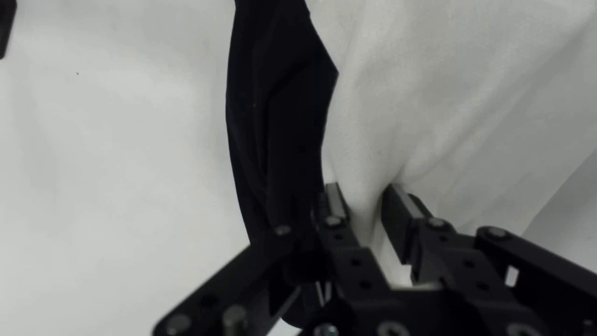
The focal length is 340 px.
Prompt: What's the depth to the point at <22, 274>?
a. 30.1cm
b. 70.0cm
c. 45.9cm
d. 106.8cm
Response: c

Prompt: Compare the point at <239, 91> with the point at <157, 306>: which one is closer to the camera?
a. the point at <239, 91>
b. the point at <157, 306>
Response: a

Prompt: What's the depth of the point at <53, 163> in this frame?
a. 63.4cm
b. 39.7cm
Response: b

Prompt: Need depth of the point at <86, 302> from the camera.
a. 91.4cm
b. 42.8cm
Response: b

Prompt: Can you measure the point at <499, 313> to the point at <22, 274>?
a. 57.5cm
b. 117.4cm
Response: a

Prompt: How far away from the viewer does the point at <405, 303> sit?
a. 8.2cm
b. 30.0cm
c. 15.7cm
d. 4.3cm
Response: a

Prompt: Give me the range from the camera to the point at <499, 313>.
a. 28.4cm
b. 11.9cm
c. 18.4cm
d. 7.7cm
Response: d

